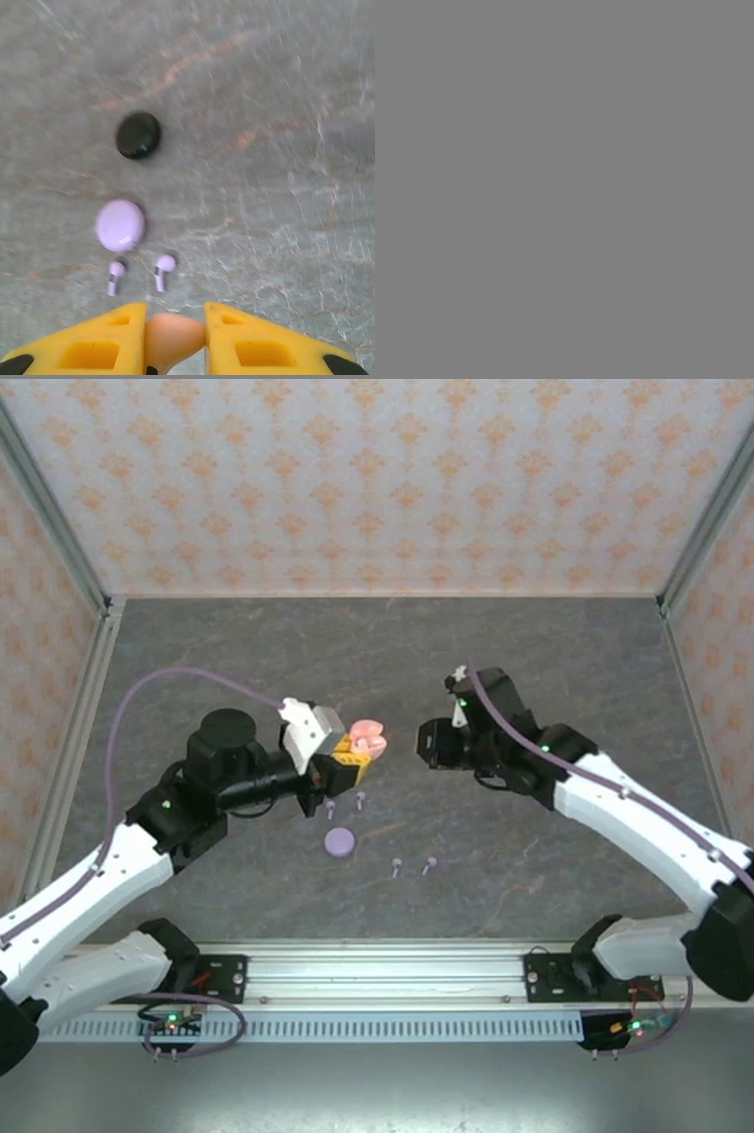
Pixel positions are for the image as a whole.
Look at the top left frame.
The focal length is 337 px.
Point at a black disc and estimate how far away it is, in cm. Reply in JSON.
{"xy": [138, 135], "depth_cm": 32.2}
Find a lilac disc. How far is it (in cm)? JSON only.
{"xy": [120, 225], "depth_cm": 31.0}
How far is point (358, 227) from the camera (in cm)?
24.1
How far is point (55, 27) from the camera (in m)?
0.451
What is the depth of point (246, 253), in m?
0.272
